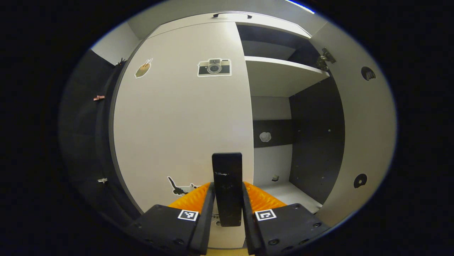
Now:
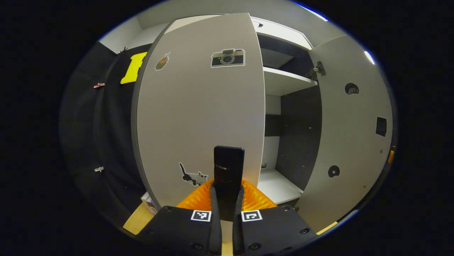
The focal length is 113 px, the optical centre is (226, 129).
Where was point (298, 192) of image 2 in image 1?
[317, 206]
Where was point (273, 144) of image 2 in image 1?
[285, 154]
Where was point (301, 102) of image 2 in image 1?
[314, 101]
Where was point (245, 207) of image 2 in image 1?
on the gripper
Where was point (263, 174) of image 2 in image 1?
[275, 188]
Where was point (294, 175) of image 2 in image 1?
[311, 188]
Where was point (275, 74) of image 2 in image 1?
[279, 64]
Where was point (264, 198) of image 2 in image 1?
on the gripper
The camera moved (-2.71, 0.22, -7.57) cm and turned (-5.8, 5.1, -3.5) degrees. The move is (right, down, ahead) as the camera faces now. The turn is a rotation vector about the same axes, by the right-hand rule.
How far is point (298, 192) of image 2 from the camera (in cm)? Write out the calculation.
Match in image 1: (317, 206)
Lens distortion: too large to triangulate
Depth: about 31.1 cm
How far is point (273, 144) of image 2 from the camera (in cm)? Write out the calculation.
Match in image 1: (285, 154)
Lens distortion: too large to triangulate
Depth: about 55.2 cm
